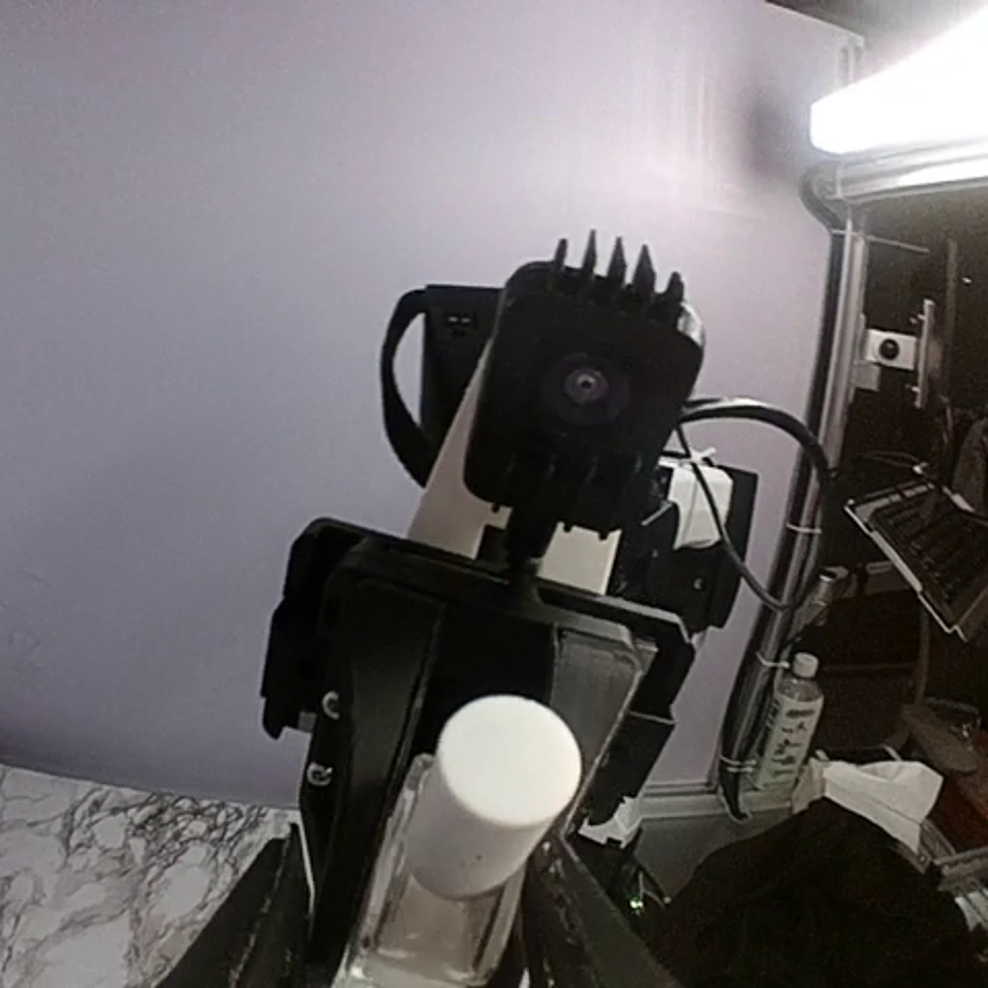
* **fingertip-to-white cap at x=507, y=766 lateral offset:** right: 9mm
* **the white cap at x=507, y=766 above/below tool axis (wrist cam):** up: 33mm
